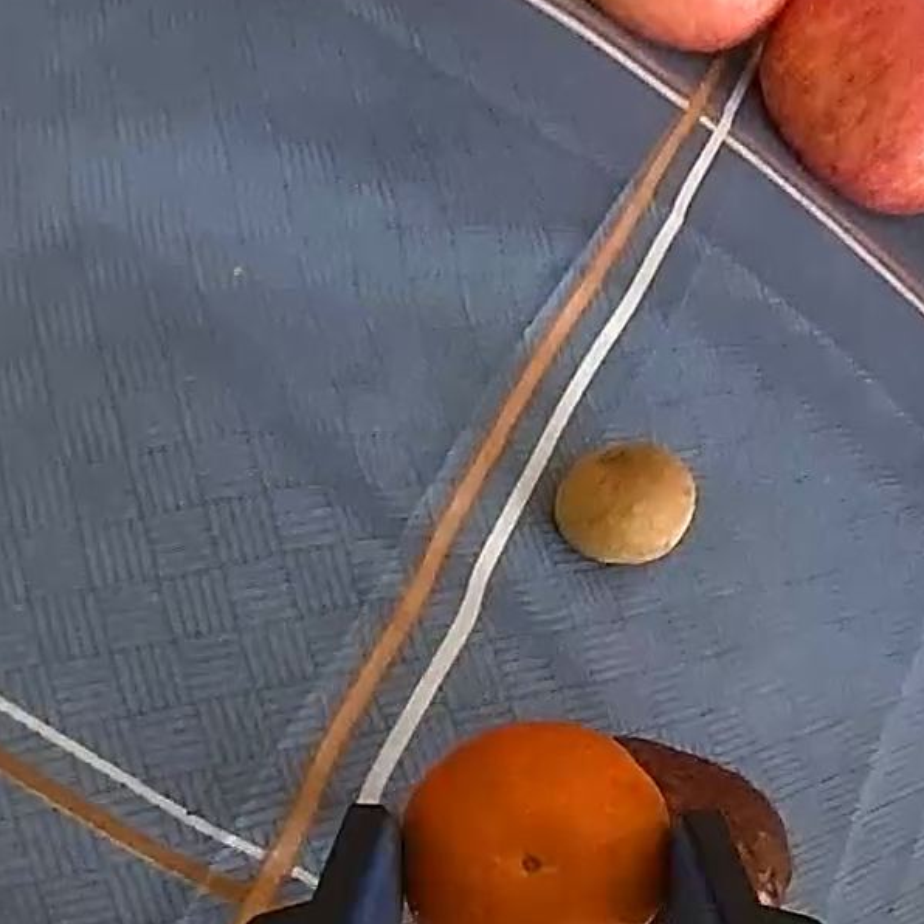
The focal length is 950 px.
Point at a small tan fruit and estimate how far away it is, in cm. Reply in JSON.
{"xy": [624, 503], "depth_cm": 17.6}
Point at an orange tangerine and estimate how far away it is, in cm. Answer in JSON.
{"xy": [532, 876], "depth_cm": 11.1}
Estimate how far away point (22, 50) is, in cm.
16.0
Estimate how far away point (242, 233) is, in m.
0.171
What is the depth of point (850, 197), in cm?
25.8
